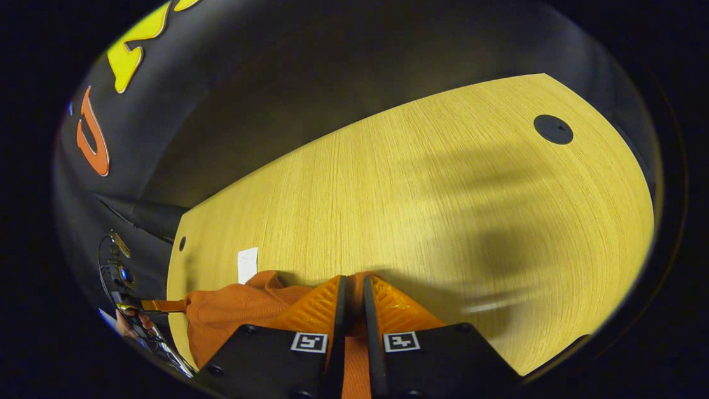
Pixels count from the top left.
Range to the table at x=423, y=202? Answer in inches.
7.9

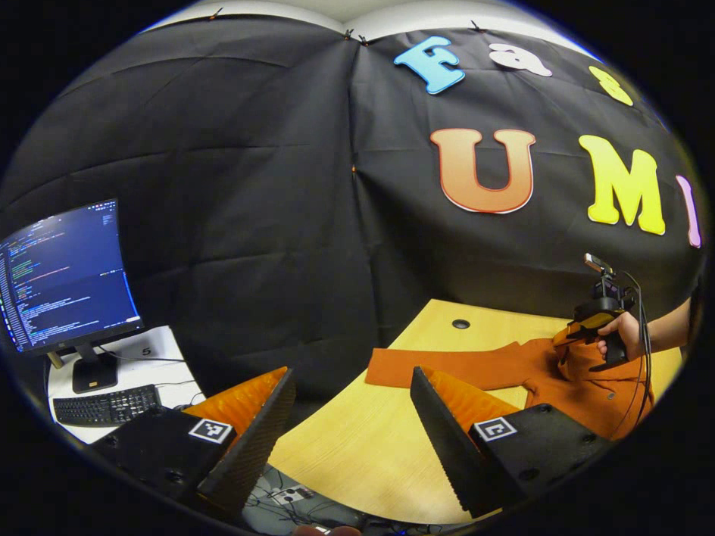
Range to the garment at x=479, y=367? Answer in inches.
16.7

